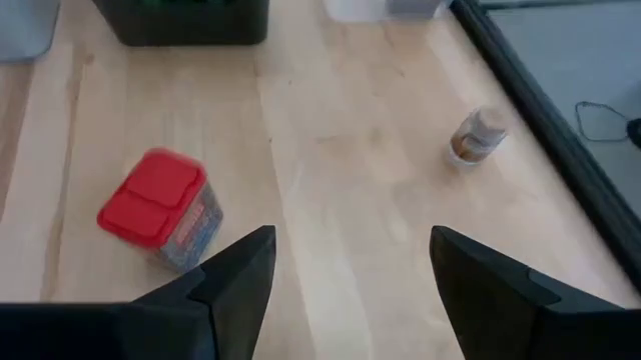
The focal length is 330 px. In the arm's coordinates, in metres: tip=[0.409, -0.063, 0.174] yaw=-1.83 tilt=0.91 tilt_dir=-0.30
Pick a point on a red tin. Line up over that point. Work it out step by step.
Red tin: pixel (159, 208)
Going straight down, the gripper lands at: (324, 319)
Error right in the image ≈ -0.110 m
Error up in the image ≈ 0.052 m
Image right, in the arm's axes = (cos(yaw), sin(yaw)) = (cos(-1.83), sin(-1.83)) = (-0.256, -0.967)
Image up, in the arm's axes = (-sin(yaw), cos(yaw)) = (0.967, -0.256)
Move = error right · image right + error up · image up = -0.110 · (-0.256, -0.967) + 0.052 · (0.967, -0.256) = (0.078, 0.093) m
New position = tip + move = (0.409, -0.063) + (0.078, 0.093) = (0.487, 0.030) m
Distance to move = √(0.078² + 0.093²) = 0.121 m
Lined up already (within 0.02 m)? 0.121 ≥ 0.02, so no
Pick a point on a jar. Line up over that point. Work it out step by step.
Jar: pixel (476, 135)
Going straight down, the gripper lands at: (324, 319)
Error right in the image ≈ 0.143 m
Error up in the image ≈ 0.158 m
Image right, in the arm's axes = (cos(yaw), sin(yaw)) = (cos(-1.83), sin(-1.83)) = (-0.256, -0.967)
Image up, in the arm's axes = (-sin(yaw), cos(yaw)) = (0.967, -0.256)
Move = error right · image right + error up · image up = 0.143 · (-0.256, -0.967) + 0.158 · (0.967, -0.256) = (0.116, -0.179) m
New position = tip + move = (0.409, -0.063) + (0.116, -0.179) = (0.525, -0.242) m
Distance to move = √(0.116² + (-0.179)²) = 0.213 m
Lined up already (within 0.02 m)? 0.213 ≥ 0.02, so no
